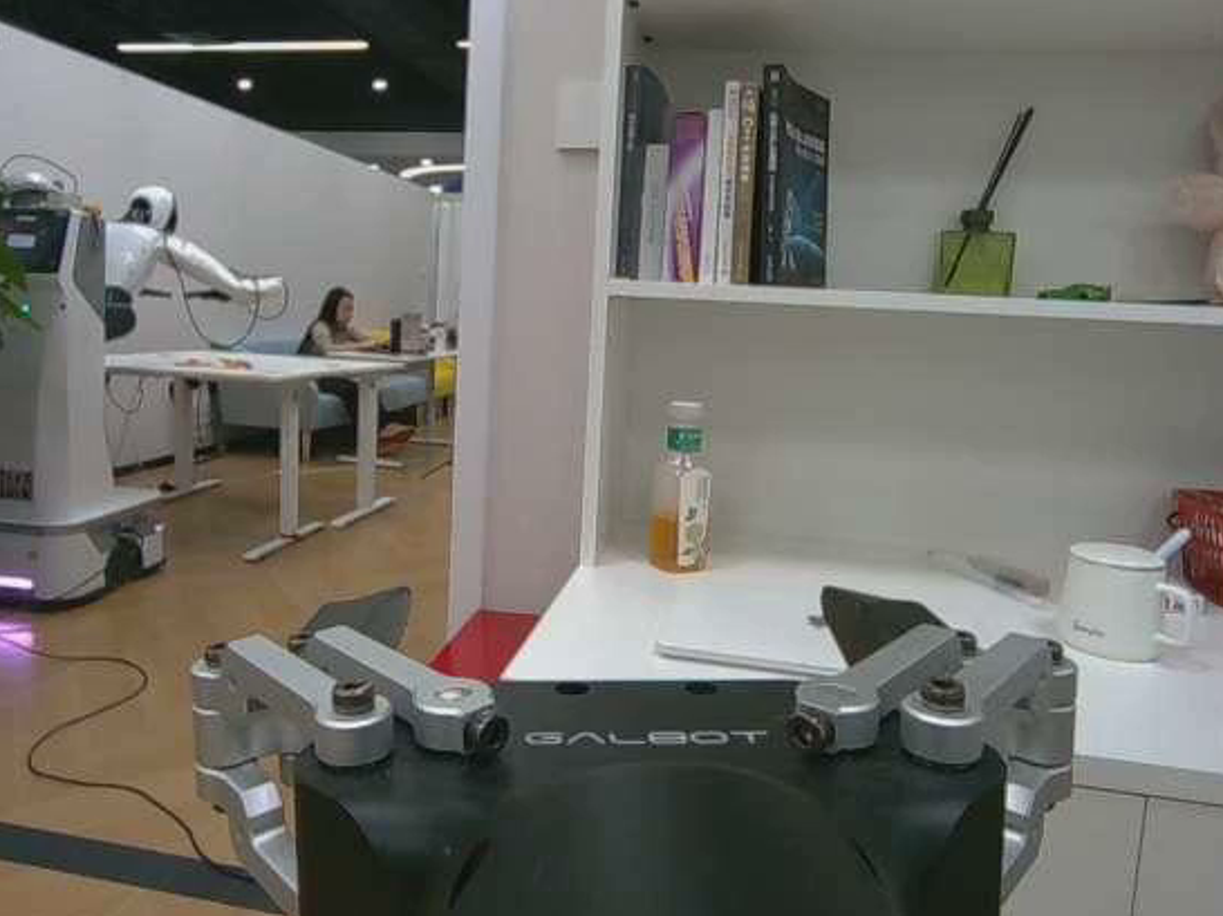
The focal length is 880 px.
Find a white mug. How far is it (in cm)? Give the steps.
Location: (1114, 590)
Endpoints: (1118, 657), (1141, 550)
Span in pixels = √((1141 - 1118)² + (657 - 550)²) = 109 px
Actual span ≈ 10.4 cm
Distance = focal length · actual span / span in pixels = 880 · 10.4 / 109 = 84.0 cm
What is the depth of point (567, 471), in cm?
131.0
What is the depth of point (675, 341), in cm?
124.8
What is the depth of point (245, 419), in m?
5.629
